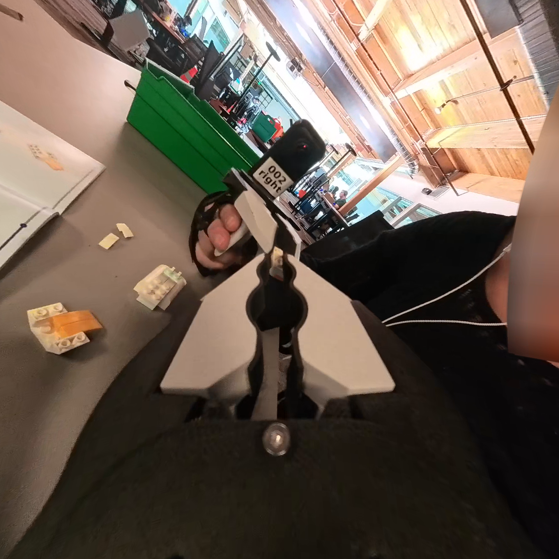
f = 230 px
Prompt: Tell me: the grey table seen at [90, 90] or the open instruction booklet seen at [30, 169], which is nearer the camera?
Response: the open instruction booklet

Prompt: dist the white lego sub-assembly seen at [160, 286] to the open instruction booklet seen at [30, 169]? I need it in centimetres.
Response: about 15.3 centimeters

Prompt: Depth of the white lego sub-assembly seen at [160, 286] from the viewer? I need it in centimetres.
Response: about 19.9 centimeters

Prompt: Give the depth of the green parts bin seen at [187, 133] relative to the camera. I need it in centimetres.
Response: about 41.9 centimeters

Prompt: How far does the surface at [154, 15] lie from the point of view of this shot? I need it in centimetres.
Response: about 301.0 centimeters

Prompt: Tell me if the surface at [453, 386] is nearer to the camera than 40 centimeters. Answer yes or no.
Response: yes

